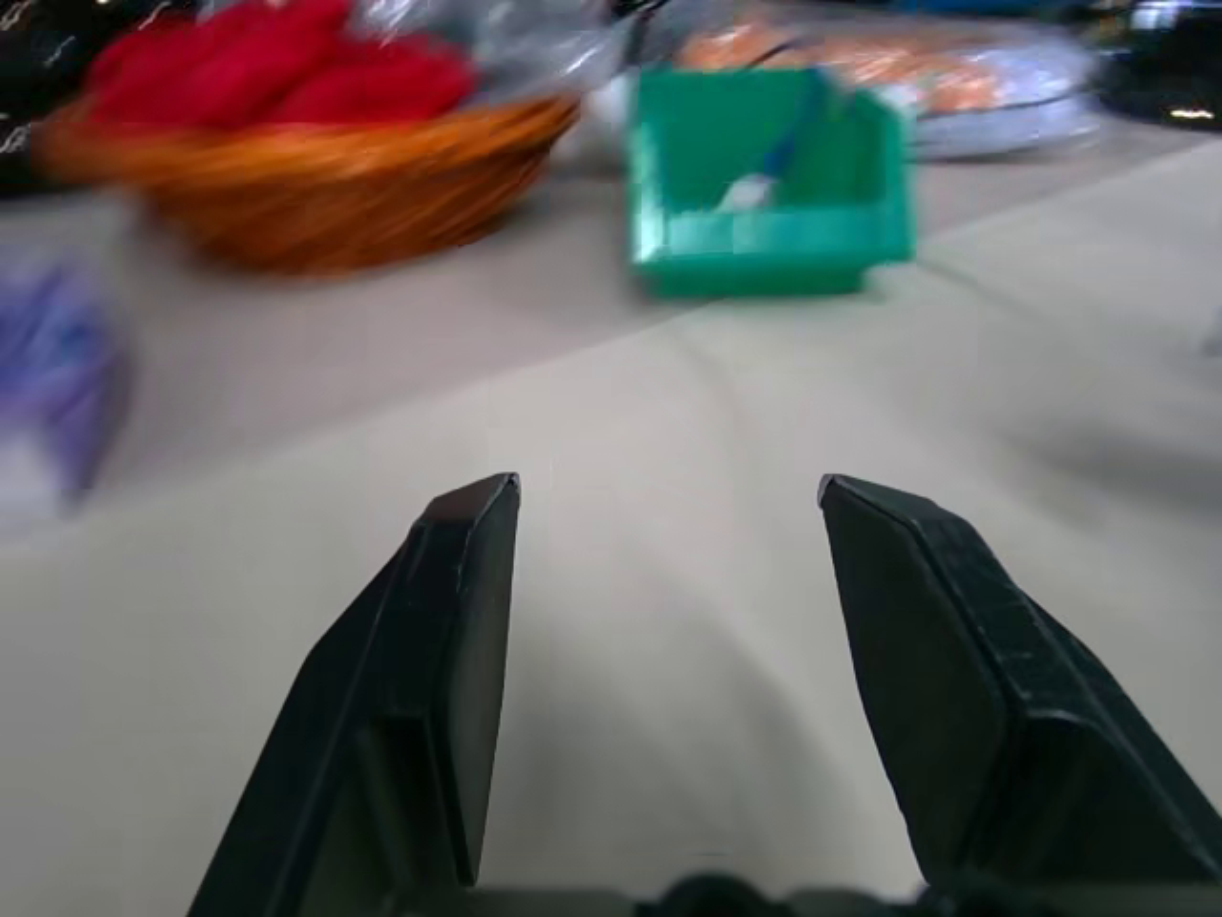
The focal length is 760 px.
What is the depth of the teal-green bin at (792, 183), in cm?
33.3
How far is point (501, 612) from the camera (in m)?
0.089
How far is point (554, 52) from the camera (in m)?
0.384
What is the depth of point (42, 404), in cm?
23.6
